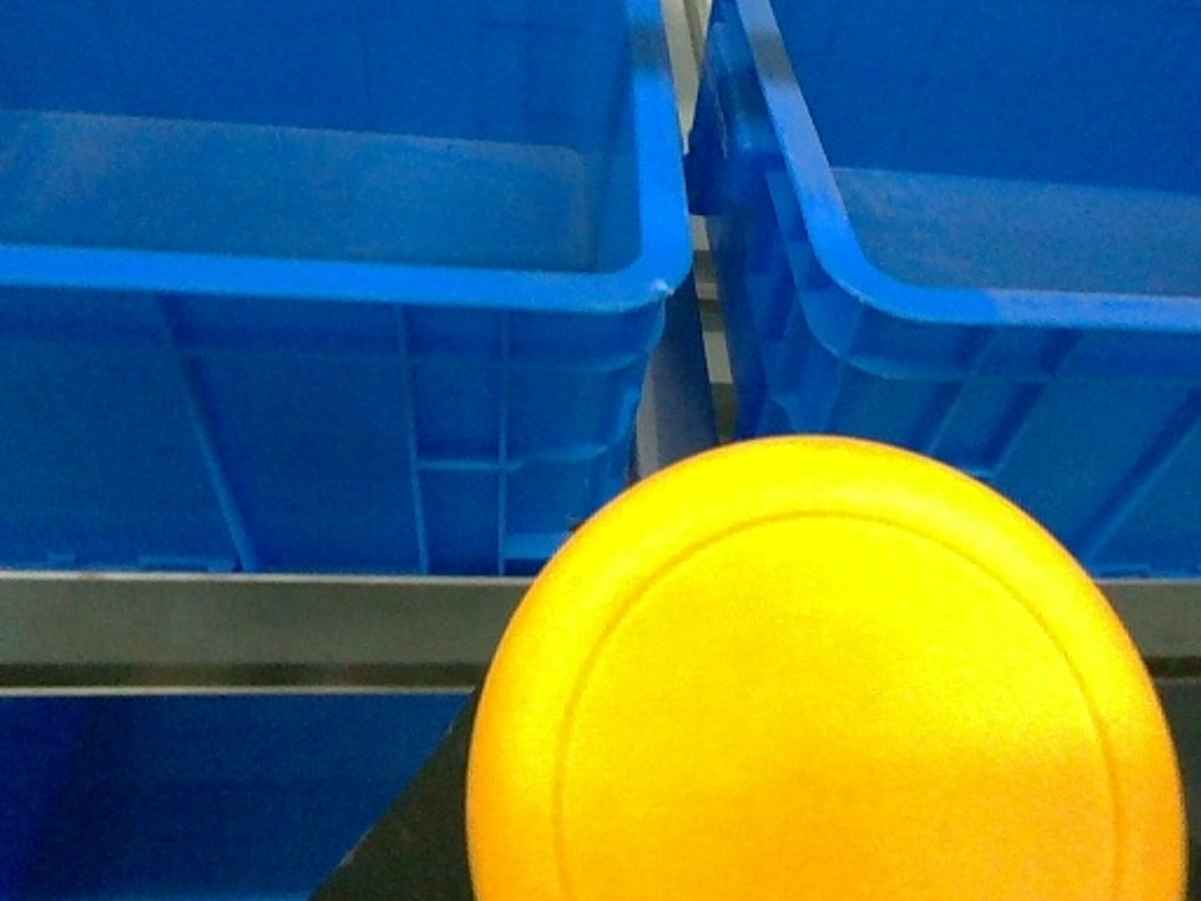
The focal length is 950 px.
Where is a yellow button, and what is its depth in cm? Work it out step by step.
Position in the image: (820, 682)
Edges: (490, 668), (1145, 668)
Span in pixels = 1145 − 490 = 655 px
True span ≈ 5.6 cm
Distance from the camera = focal length × true span / span in pixels = 950 × 5.6 / 655 = 8.1 cm
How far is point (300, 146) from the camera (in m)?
0.541
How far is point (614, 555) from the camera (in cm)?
8.1
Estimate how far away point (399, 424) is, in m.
0.287
